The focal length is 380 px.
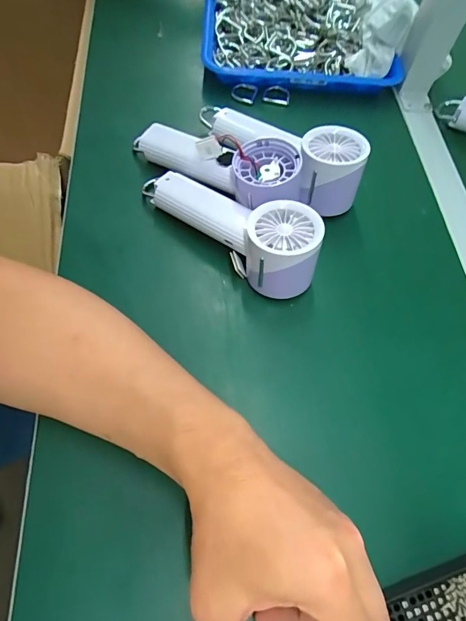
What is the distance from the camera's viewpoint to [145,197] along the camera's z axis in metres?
0.394

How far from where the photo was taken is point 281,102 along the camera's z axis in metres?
0.477

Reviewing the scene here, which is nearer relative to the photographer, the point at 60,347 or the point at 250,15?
the point at 60,347

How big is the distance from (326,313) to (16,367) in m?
0.246

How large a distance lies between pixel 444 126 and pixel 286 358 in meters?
0.399

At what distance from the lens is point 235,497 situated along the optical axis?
0.658 ft

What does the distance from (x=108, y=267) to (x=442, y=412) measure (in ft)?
1.115

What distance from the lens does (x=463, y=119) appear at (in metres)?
0.473

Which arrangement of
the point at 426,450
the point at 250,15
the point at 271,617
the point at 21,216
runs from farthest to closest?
the point at 250,15 → the point at 21,216 → the point at 426,450 → the point at 271,617

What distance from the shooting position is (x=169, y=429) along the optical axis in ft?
0.721

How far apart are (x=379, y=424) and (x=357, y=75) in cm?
41.4

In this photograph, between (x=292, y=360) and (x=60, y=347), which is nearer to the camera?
(x=60, y=347)

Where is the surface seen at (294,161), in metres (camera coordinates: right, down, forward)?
(0.056, -0.135, 0.351)

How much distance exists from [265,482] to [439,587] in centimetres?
15.3

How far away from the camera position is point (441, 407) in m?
0.330

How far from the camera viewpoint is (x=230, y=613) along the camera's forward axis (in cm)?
18.3

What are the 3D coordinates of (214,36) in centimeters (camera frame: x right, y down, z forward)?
(-2.3, -34.3, 49.2)

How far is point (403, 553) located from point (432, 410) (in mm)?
123

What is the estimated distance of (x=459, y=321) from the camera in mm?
353

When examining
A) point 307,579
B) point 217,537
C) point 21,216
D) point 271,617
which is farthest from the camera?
point 21,216

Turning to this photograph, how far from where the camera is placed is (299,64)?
0.486m

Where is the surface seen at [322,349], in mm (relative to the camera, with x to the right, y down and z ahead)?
(80, 36, 335)

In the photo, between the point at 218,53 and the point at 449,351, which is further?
the point at 218,53
